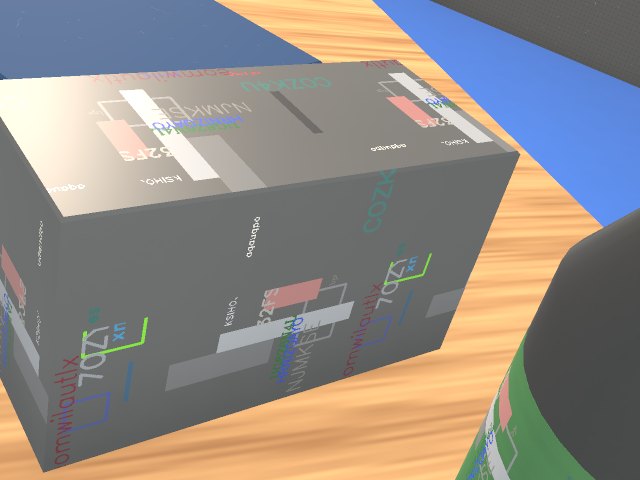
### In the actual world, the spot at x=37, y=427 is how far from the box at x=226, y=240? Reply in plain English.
Around 6.7 cm, point to point.

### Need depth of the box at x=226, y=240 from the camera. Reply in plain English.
Roughly 19.9 cm.

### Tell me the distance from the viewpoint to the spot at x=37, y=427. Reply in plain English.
21.0 cm.

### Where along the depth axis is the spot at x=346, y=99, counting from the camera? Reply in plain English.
Roughly 24.7 cm from the viewpoint.

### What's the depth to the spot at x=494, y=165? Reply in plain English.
24.1 cm or so.

